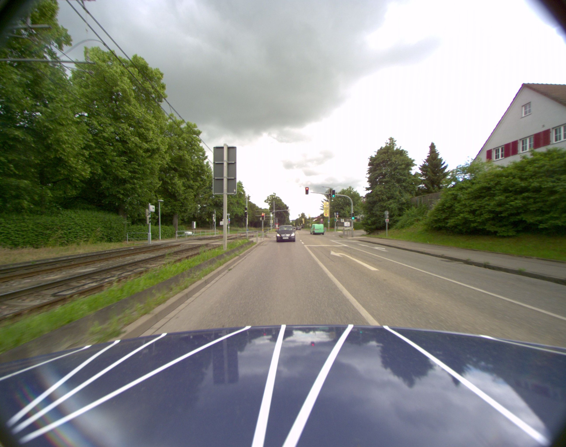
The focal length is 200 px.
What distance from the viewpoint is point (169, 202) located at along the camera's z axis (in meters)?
25.6

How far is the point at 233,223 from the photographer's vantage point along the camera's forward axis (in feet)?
218

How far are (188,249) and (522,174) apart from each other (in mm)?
20678

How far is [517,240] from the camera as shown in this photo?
10.00m

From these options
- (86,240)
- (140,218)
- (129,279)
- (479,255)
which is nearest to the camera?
(129,279)

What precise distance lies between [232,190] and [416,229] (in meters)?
17.6

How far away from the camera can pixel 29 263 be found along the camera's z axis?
8.39 meters

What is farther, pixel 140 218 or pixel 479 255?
pixel 140 218

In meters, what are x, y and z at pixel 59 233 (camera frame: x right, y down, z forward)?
(-13.00, 0.43, 11.50)

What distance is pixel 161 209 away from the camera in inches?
857

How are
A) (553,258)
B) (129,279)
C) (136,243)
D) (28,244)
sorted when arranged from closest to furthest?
(129,279) < (553,258) < (28,244) < (136,243)

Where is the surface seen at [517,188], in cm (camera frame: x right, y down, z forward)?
(1106, -176, 941)

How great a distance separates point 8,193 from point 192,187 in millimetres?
16340

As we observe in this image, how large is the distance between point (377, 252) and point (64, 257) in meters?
16.4

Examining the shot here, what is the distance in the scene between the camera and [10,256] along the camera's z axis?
9066 mm

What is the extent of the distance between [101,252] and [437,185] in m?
36.9

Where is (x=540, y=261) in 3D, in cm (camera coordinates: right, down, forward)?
(1005, 138, 778)

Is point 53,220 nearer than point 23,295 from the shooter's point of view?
No

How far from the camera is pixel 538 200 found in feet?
29.0

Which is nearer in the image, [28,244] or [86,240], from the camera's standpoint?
[28,244]

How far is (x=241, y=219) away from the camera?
70908mm

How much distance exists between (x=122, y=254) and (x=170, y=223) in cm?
1424

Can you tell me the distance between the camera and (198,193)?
101ft
